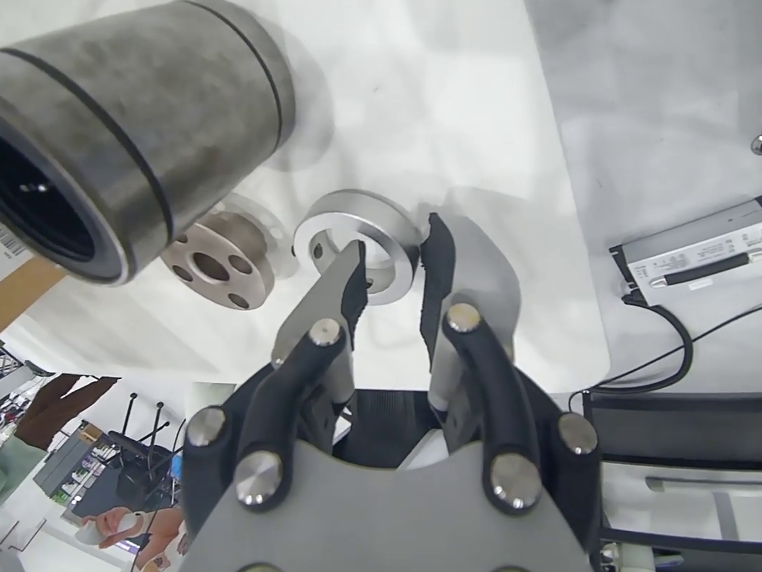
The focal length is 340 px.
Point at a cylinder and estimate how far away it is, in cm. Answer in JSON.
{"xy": [136, 118], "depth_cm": 6.2}
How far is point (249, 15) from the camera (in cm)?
9.4
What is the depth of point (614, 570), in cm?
74.0
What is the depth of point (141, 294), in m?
0.25
